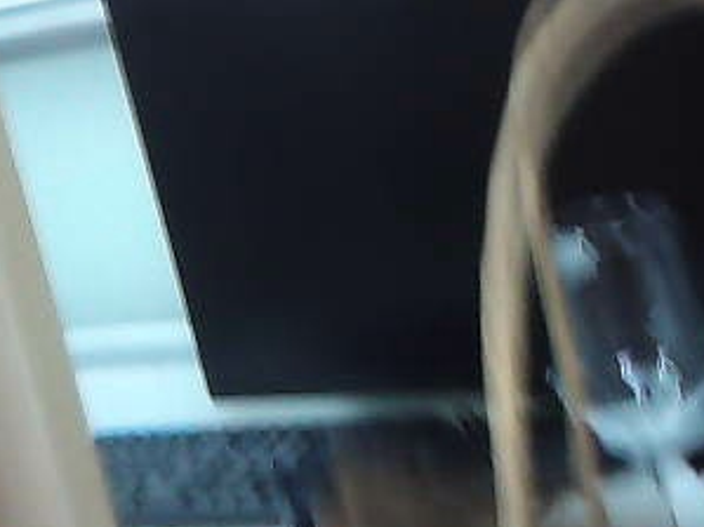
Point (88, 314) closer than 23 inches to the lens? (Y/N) N
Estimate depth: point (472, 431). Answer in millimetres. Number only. 752
